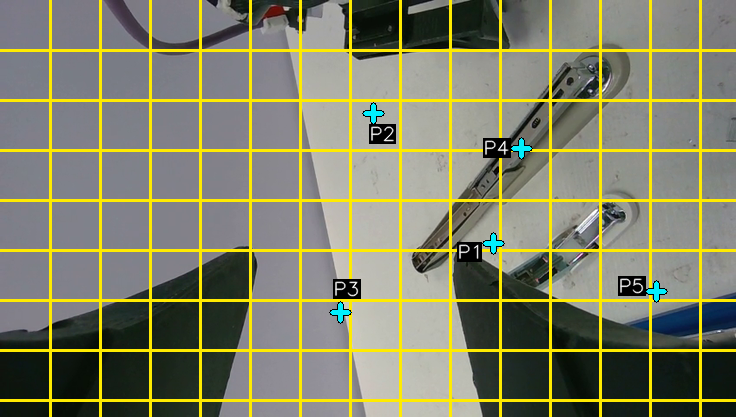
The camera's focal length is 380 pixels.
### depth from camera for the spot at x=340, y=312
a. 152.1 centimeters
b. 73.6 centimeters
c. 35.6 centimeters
b

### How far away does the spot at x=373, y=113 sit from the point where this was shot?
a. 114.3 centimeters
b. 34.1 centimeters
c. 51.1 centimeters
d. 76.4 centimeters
c

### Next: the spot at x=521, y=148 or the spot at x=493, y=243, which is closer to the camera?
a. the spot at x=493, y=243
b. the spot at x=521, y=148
b

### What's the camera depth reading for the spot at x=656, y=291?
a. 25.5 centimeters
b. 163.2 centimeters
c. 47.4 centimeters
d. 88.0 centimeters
a

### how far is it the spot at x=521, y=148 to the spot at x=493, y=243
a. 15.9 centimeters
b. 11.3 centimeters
b

